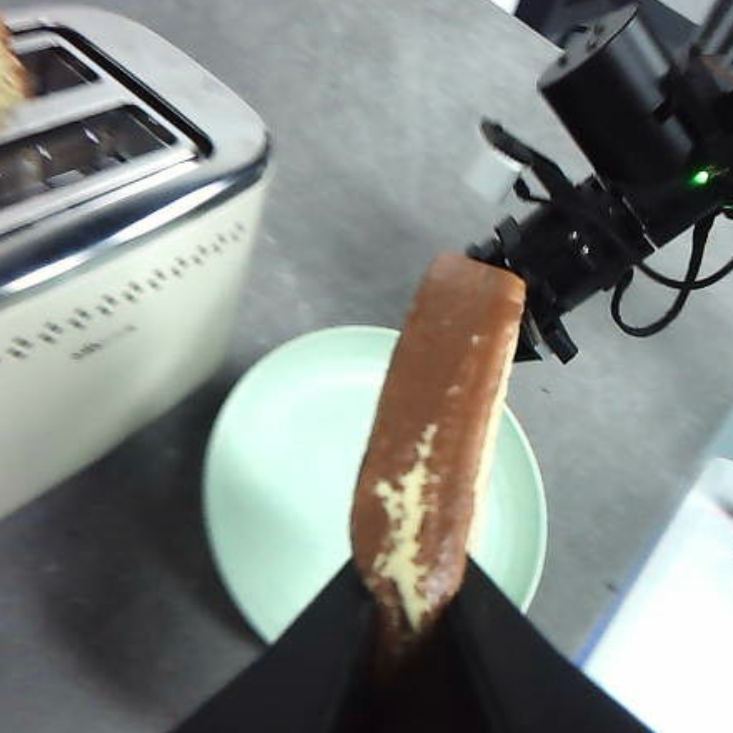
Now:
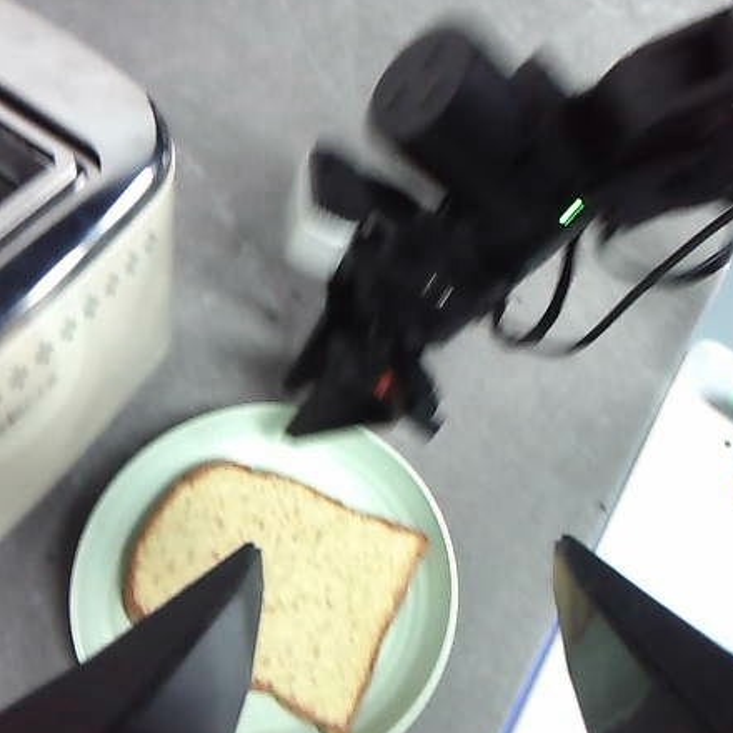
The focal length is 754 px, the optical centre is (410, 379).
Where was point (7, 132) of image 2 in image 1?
[142, 121]
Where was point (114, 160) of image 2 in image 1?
[223, 153]
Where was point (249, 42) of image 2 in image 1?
[329, 155]
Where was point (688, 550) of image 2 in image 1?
[699, 646]
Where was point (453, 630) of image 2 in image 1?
hidden
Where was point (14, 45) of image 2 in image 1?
[159, 64]
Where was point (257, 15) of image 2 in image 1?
[339, 138]
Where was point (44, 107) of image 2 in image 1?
[175, 106]
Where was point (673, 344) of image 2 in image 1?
[690, 455]
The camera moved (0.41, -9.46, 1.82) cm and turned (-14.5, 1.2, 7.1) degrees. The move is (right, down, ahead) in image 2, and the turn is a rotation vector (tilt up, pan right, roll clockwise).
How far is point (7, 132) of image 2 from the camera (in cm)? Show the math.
Same point in image 1: (142, 121)
Lens distortion: small
With the camera's turn undone = (142, 121) rotated by (14.5, -1.2, -7.1) degrees = (42, -77)
Shift in y = -77 − 132 = -209 px
Pixels from centre = -77 − 379 = -456 px
Depth = (focal length × move down − pixels from centre × move ahead) ÷ shift = (754 × (-9.46) − (-456) × 1.82) ÷ (-209) = (-7132.84 − (-829.92)) ÷ (-209) = -6302.92 ÷ (-209) = 30.2 cm
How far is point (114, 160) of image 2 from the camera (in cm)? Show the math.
Same point in image 1: (223, 153)
Lens distortion: small
With the camera's turn undone = (223, 153) rotated by (14.5, -1.2, -7.1) degrees = (141, -48)
Shift in y = -48 − 160 = -208 px
Pixels from centre = -48 − 379 = -427 px
Depth = (focal length × move down − pixels from centre × move ahead) ÷ shift = (754 × (-9.46) − (-427) × 1.82) ÷ (-208) = (-7132.84 − (-777.14)) ÷ (-208) = -6355.7 ÷ (-208) = 30.6 cm
